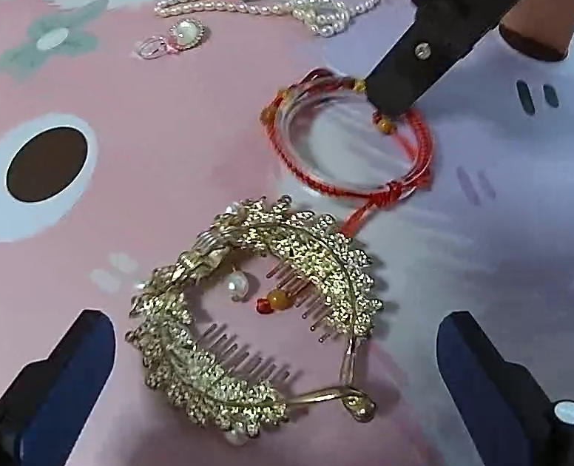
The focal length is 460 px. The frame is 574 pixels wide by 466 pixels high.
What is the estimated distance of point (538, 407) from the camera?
0.237 feet

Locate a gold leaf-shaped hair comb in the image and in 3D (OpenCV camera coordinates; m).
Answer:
[200,360], at (-0.025, 0.038, 0.128)

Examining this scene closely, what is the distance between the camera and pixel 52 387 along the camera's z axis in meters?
0.079

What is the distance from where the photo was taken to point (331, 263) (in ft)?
0.454

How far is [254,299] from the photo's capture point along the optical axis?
0.458 feet

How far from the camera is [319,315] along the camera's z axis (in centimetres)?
13.6

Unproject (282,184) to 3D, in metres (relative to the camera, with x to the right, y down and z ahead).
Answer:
(-0.002, -0.017, 0.161)

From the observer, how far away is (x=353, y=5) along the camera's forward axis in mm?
217

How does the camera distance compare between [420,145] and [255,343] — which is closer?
[255,343]

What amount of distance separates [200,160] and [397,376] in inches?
4.11

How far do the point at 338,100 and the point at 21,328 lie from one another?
5.89 inches

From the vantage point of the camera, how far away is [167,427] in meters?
0.120

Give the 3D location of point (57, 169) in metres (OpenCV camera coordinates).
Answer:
(-0.096, -0.026, 0.173)

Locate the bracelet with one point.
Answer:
[421,147]

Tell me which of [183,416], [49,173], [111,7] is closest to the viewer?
[183,416]

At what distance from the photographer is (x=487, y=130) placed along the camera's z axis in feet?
0.551

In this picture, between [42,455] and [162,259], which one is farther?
[162,259]

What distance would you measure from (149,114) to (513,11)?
0.617 feet

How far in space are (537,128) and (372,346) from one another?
11.7 centimetres
